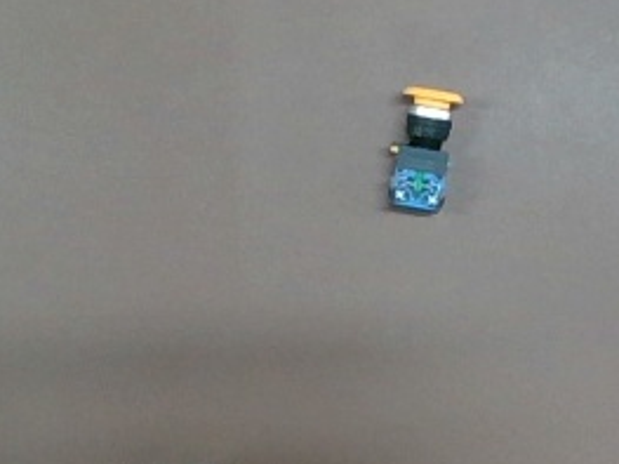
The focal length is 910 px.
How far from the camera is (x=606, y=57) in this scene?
23.45 inches

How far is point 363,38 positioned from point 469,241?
0.495 feet

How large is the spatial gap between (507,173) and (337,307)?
0.146m

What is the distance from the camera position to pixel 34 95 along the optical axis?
650 millimetres

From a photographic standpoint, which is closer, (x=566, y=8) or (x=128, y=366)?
(x=566, y=8)

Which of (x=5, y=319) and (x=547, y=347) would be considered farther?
(x=5, y=319)

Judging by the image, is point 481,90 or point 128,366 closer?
point 481,90

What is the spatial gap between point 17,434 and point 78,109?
23.4 cm

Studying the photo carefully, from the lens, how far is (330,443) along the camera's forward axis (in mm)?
634

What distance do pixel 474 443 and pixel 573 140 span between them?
0.716ft

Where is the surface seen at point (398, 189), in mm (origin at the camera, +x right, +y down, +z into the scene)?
(58, -27, 592)

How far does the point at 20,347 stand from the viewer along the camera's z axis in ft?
2.167

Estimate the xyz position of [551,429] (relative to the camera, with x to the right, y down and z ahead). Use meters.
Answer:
(0.168, 0.137, 0.611)

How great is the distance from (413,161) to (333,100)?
73mm

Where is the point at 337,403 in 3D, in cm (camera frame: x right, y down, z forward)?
(2.0, 12.0, 63.1)

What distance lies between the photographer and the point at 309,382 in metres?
0.633

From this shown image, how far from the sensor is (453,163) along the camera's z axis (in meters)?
0.613

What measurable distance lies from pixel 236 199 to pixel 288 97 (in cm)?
7.6

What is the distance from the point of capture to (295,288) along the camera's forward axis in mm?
632

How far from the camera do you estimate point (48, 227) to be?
653 mm

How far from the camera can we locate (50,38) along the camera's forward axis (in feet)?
2.120
